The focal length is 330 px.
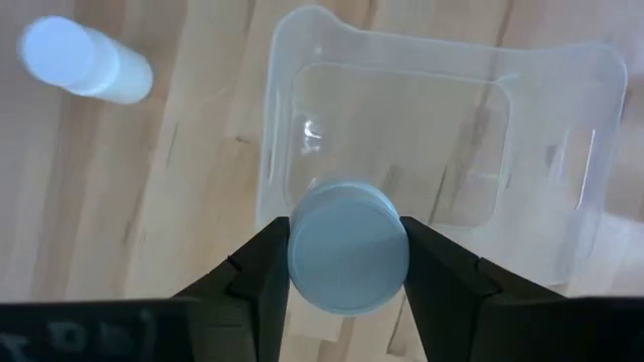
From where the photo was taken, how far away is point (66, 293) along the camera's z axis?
25.7 centimetres

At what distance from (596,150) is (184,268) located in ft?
1.160

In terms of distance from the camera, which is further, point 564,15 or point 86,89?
point 564,15

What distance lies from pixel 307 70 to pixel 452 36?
11.6 cm

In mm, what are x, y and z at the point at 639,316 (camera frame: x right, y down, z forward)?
(35, 15, 36)

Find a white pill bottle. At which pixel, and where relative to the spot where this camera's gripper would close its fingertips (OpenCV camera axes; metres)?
(347, 244), offset (-0.003, -0.001, -0.020)

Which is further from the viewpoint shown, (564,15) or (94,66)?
(564,15)

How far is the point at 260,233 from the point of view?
9.0 cm

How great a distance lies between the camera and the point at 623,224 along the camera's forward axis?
0.919ft

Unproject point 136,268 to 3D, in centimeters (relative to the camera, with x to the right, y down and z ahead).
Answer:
(-14.5, 7.0, 25.8)

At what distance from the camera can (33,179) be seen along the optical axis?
24.6 centimetres

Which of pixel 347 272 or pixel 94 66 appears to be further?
pixel 94 66

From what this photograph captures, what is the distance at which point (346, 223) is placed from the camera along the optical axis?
8.8 centimetres

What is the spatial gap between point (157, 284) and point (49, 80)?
0.533 ft

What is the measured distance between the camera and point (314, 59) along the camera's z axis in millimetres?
248

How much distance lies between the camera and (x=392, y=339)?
0.914 feet

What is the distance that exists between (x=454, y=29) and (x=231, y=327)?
10.79 inches

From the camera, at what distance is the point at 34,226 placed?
25.0 cm

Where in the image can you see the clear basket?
(443, 142)
